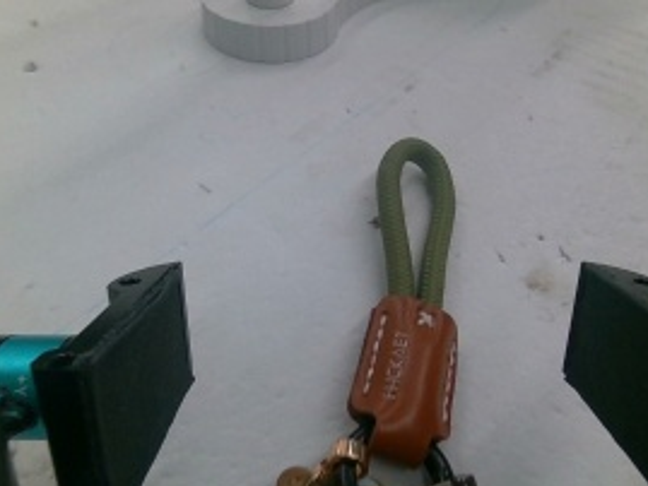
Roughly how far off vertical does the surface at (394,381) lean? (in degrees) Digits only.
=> 87
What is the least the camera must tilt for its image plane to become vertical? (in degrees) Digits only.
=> 49
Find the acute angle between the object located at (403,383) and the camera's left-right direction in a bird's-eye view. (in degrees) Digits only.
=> 82
